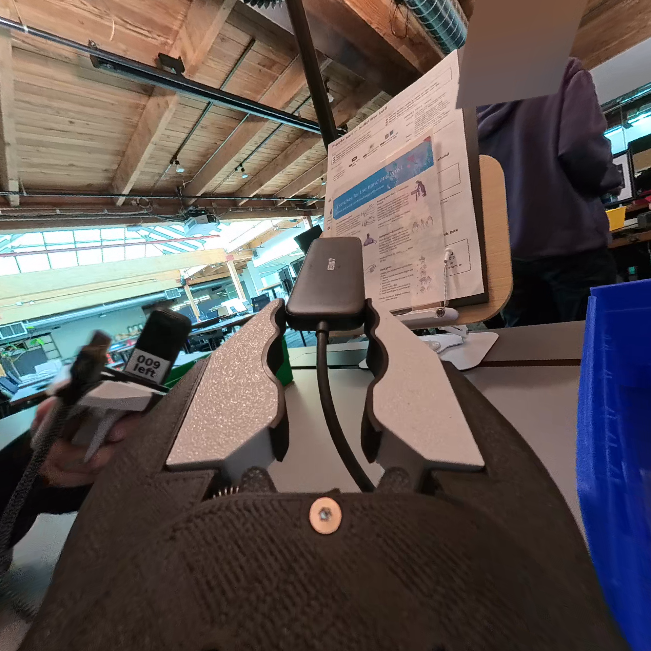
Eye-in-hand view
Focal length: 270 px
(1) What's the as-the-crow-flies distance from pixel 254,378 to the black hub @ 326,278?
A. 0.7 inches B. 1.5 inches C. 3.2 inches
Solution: C
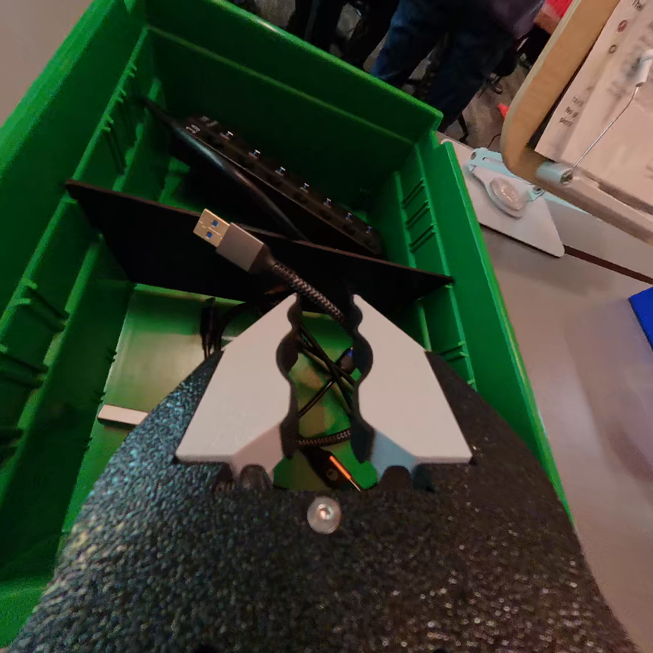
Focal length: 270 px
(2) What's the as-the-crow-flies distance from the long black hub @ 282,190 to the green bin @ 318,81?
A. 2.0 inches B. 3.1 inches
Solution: B
